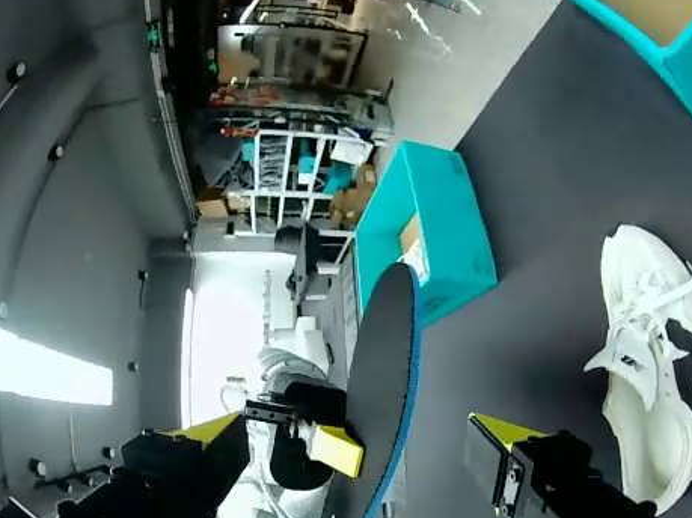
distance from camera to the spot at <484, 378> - 50.6 centimetres
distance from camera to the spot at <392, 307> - 18.7 centimetres
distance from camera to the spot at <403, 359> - 15.6 centimetres
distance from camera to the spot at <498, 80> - 153.0 centimetres
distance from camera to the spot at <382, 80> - 356.7 centimetres
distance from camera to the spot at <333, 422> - 25.8 centimetres
